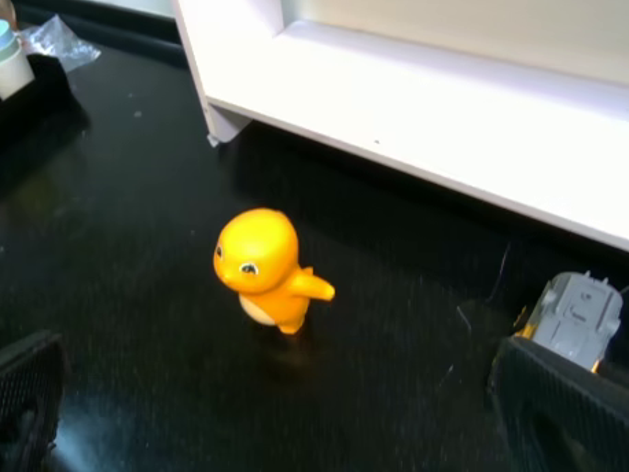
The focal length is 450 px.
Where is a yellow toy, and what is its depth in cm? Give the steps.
Pixel: (258, 270)
Endpoints: (239, 295), (297, 250)
Apparent span = √((297 - 239)² + (295 - 250)²) = 73 px
Actual span ≈ 5.6 cm
Distance from the camera = focal length × actual span / apparent span = 450 × 5.6 / 73 = 34.5 cm
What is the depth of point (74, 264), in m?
0.517
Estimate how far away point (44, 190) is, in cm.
61.4
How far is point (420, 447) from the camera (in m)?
0.344
